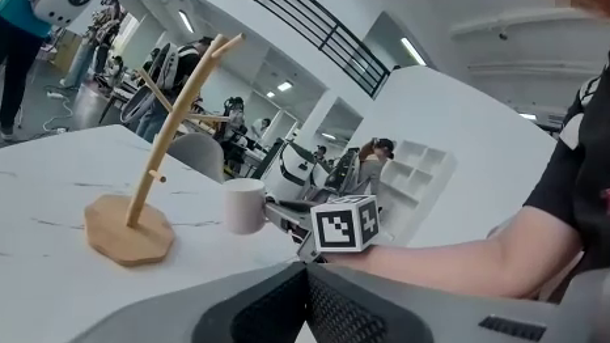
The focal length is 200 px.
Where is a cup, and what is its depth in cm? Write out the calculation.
Pixel: (242, 193)
Endpoints: (224, 206), (263, 206)
Size in pixels = 263 − 224 = 39 px
Physical size ≈ 6.5 cm
Depth = focal length × physical size ÷ size in pixels = 200 × 6.5 ÷ 39 = 33.3 cm
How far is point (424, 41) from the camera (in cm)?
378.1
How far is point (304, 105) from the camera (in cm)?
474.9
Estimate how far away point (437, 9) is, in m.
3.46
